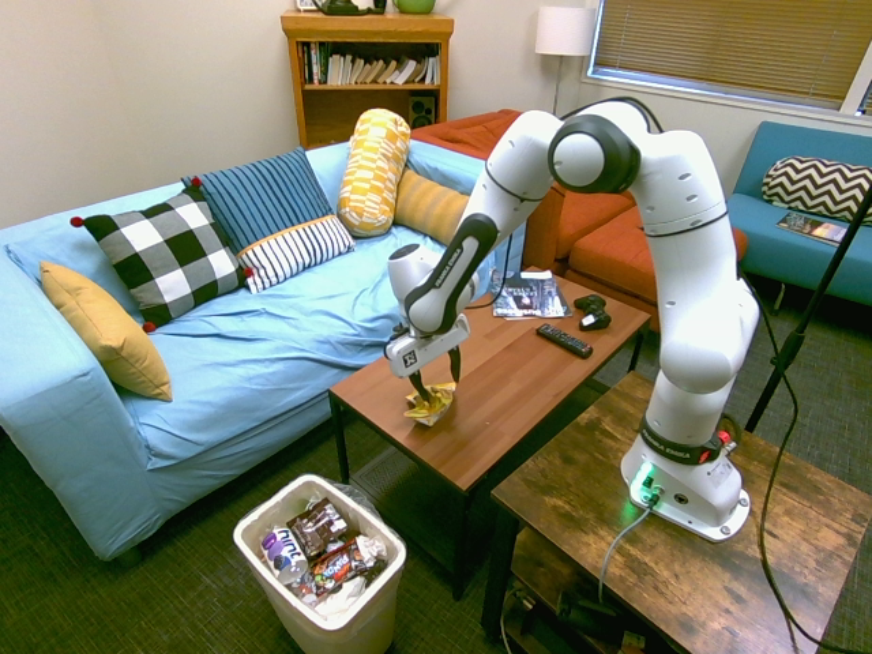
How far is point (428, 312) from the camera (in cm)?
95.0
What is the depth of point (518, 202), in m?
0.850
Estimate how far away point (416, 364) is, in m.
1.138
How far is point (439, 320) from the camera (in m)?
0.954
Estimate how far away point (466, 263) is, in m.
0.892
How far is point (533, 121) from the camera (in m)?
0.793
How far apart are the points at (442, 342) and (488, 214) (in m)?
0.378
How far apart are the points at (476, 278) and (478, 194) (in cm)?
21.1
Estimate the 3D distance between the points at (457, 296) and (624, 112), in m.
0.379
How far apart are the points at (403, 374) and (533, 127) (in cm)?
55.6
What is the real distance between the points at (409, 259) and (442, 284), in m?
0.137
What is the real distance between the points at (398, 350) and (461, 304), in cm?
18.9
